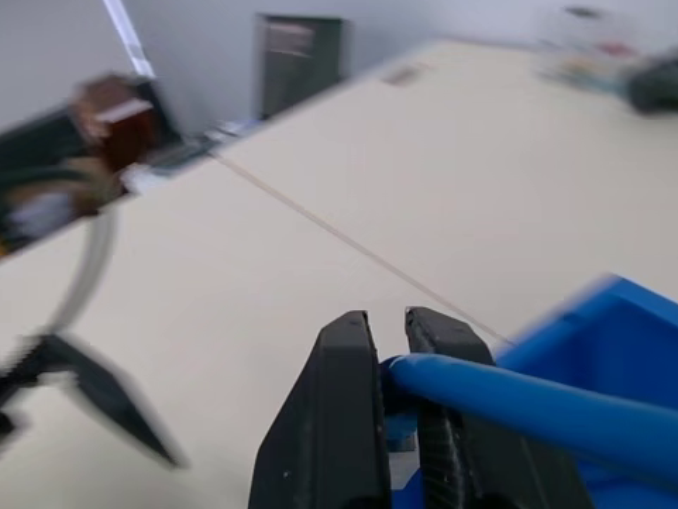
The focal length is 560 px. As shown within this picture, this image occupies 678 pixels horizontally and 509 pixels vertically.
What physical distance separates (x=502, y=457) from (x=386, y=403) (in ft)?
0.084

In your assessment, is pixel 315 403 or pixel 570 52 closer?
pixel 315 403

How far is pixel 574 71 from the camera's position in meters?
0.609

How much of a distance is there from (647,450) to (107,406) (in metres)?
0.198

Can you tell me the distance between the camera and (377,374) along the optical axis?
0.075 metres

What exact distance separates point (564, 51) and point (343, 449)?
25.58 inches

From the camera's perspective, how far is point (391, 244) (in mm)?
462

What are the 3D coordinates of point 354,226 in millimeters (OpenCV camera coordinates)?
(14, -25, 499)

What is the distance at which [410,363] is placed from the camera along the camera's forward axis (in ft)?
0.243

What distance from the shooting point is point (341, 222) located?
51.2cm

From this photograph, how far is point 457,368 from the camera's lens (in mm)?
65

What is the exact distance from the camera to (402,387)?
7.6cm

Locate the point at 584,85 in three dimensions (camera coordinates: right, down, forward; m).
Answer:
(0.263, -0.181, 0.603)

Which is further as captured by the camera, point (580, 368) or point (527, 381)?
point (580, 368)

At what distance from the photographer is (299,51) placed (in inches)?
41.54

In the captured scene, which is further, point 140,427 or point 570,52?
point 570,52

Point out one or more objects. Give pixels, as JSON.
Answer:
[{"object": "thin bright blue cable", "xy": [563, 419]}]

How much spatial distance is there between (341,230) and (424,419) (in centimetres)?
42.7
